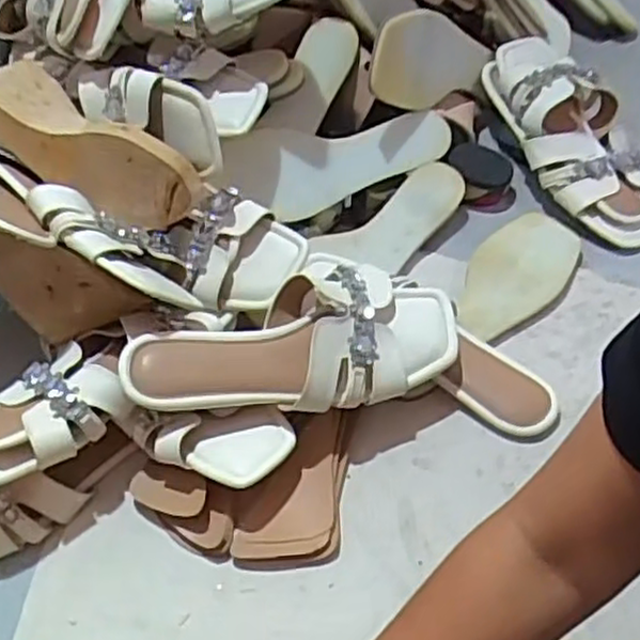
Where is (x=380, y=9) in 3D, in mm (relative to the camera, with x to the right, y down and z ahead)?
(54, -277, 708)

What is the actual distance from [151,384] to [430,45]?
0.38 meters

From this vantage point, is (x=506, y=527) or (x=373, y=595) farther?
(x=373, y=595)

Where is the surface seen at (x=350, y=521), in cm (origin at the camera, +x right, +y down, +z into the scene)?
(2.2, 14.4, 55.1)

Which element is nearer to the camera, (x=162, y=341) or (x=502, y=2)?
(x=162, y=341)

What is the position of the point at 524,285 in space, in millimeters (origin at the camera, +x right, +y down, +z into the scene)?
(174, -29, 673)

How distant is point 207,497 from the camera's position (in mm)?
541

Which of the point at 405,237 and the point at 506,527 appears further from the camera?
the point at 405,237

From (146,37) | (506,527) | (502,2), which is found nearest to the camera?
(506,527)

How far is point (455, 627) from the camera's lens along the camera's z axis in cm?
38.5

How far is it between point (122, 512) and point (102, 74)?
0.34 meters

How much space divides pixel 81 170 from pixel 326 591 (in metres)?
0.36

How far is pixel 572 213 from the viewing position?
702 millimetres

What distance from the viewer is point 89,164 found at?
59.4cm

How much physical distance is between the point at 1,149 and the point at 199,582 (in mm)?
365

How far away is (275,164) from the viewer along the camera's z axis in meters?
0.69

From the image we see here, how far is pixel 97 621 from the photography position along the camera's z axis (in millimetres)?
518

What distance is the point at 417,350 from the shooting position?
0.58 meters

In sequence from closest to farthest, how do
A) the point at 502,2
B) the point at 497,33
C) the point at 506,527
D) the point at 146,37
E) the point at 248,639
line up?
the point at 506,527
the point at 248,639
the point at 146,37
the point at 502,2
the point at 497,33

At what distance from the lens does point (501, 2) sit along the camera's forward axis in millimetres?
800

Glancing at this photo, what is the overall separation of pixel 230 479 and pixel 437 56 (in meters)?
0.42

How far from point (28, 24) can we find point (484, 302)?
1.486 feet

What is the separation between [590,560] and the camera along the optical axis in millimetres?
366
